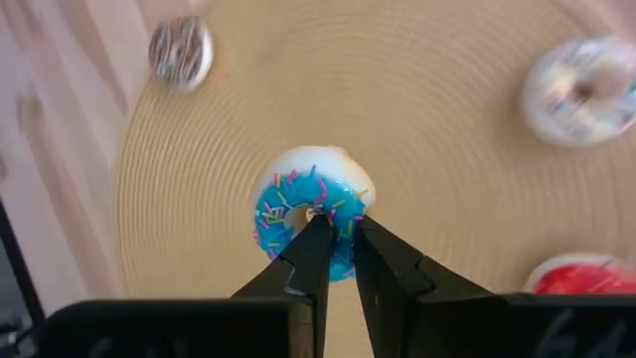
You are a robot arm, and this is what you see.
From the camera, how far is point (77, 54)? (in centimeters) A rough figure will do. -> 28
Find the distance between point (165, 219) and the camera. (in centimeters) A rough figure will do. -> 25
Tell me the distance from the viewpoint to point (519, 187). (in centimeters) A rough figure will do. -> 17
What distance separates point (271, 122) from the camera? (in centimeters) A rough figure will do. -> 22
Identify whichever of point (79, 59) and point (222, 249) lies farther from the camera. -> point (79, 59)
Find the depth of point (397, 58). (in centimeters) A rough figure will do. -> 19
